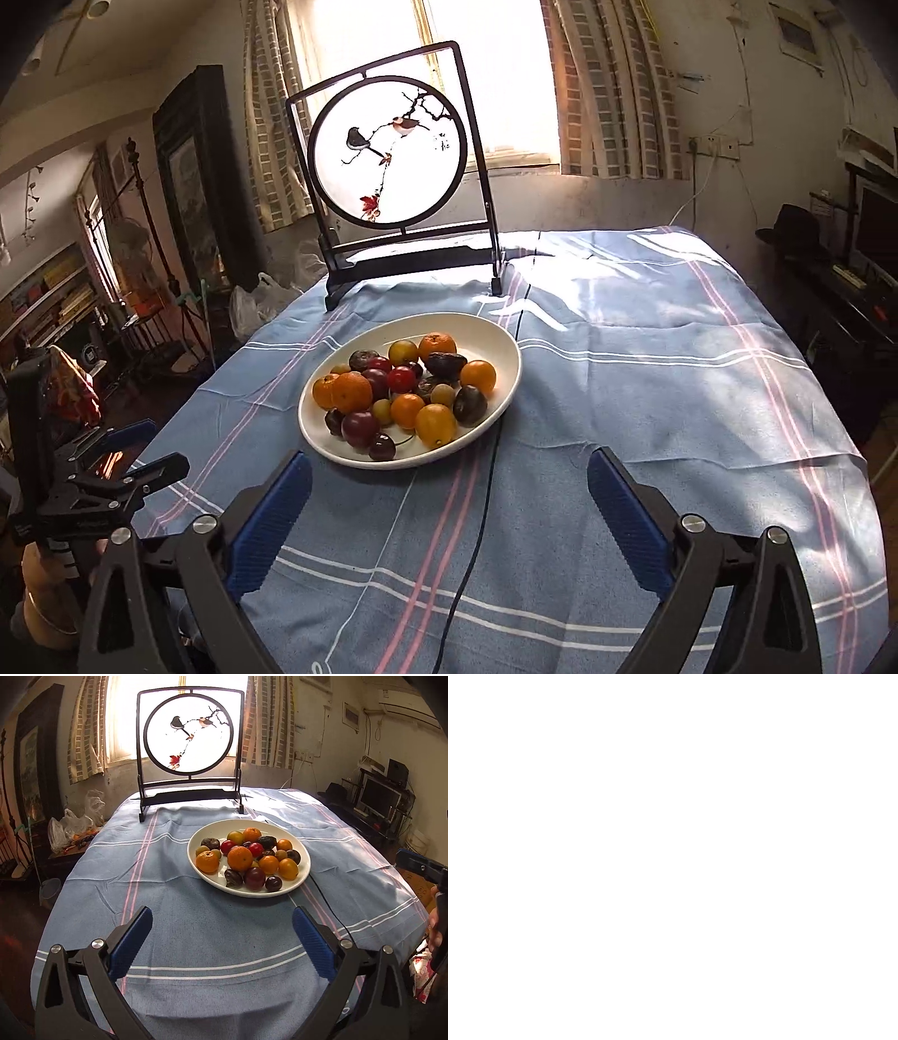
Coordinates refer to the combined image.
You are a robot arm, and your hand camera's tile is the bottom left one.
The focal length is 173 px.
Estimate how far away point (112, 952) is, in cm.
6.1
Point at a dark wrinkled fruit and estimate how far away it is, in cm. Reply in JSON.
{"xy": [267, 841], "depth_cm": 35.9}
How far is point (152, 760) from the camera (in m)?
0.457
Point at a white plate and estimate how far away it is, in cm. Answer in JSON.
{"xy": [212, 828], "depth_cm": 41.8}
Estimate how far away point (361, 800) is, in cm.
121.2
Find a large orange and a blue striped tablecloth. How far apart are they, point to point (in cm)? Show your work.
Large orange: at (239, 858), depth ≈ 28.4 cm
Blue striped tablecloth: at (195, 936), depth ≈ 22.8 cm
Gap in the image plane ≈ 13.1 cm
Depth gap = 28.4 − 22.8 = 5.6 cm
Total distance = √(gap in the image plane² + depth gap²) = √(13.1² + 5.6²) = 14.2 cm
